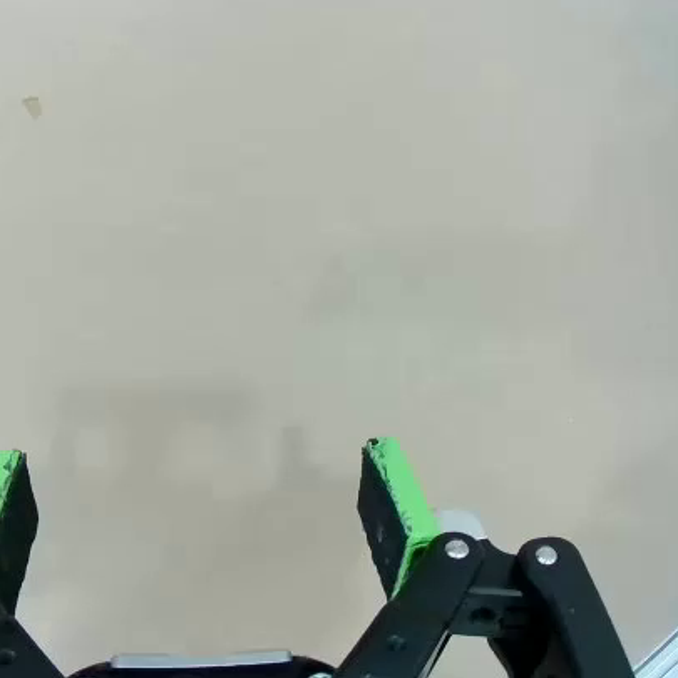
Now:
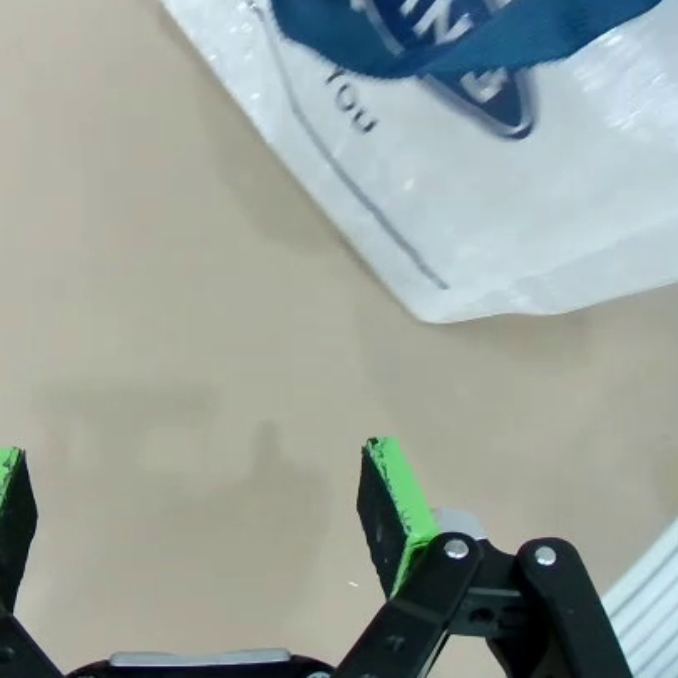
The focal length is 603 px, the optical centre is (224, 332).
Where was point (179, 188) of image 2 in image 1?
[287, 144]
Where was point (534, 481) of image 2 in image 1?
[648, 477]
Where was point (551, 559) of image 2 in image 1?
on the gripper
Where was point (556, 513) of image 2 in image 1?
[666, 512]
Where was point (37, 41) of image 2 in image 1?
out of view
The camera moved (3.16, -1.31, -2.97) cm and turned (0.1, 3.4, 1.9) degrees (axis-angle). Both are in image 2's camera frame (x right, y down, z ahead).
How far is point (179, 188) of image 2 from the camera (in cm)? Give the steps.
In image 1: (287, 144)
Lens distortion: small
Without the rotation = (287, 144) rotated by (-0.1, -3.4, -1.9) degrees = (245, 145)
Disparity in x = 245 - 179 = 66 px
Pixels from centre = 245 - 224 = 21 px
Depth = (focal length × move right - pixels from centre × move ahead) / disparity = (603 × 3.16 - 21 × (-2.97)) / 66 = (1905.48 - (-62.37)) / 66 = 1967.85 / 66 = 29.8 cm
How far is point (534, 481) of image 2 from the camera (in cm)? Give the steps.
In image 1: (648, 477)
Lens distortion: too large to triangulate
Estimated depth ≈ 27.7 cm
